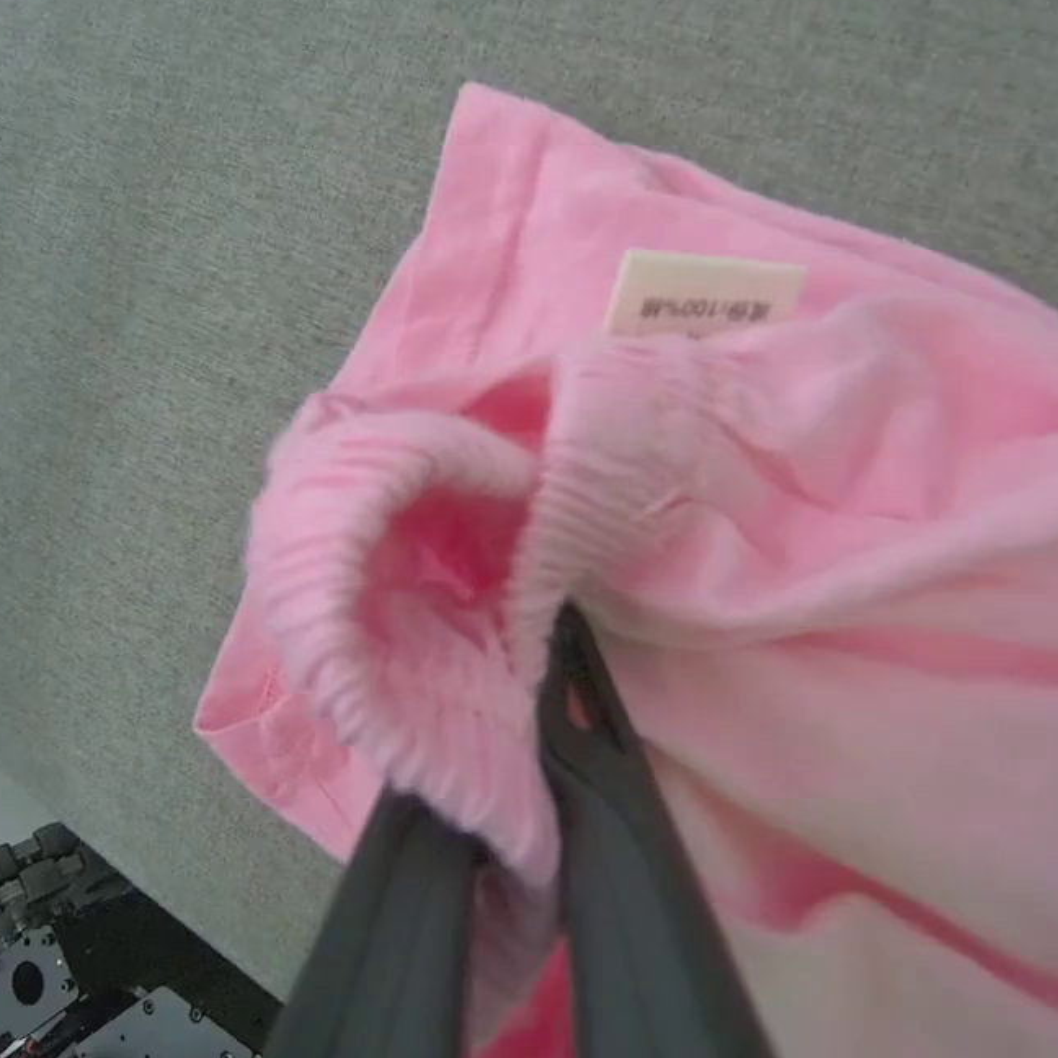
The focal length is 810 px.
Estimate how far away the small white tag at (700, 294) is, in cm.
15.6
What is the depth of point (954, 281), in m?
0.144
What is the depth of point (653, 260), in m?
0.157
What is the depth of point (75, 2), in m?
0.244
